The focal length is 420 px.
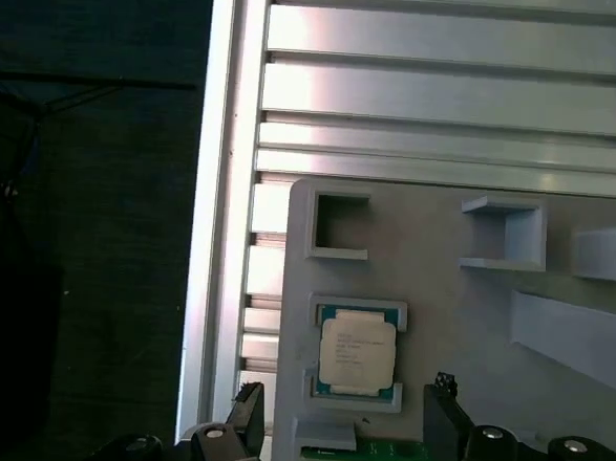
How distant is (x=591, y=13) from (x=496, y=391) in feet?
0.82

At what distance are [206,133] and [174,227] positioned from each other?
2.981 ft

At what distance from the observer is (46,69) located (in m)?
1.18

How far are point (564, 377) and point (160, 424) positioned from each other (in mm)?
1103

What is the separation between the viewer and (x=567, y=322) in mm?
197

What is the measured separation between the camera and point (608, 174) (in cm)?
25.8

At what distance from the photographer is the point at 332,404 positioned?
9.53 inches

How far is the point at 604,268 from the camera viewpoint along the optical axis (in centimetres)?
22.3

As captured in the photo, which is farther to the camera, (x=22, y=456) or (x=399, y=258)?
(x=22, y=456)

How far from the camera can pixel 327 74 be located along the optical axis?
0.27 metres

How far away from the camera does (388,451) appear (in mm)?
238

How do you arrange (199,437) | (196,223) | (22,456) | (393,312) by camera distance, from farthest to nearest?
1. (22,456)
2. (196,223)
3. (393,312)
4. (199,437)

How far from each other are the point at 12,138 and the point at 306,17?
113.2cm

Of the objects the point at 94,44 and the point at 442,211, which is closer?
the point at 442,211

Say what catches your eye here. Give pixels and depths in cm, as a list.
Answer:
- cpu (356, 353): 23.9 cm

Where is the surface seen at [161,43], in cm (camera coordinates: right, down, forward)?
(-40.8, -52.1, 115.7)

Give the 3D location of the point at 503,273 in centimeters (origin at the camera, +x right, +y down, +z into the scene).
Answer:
(12.0, 2.7, 25.2)

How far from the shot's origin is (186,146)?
1.14 metres
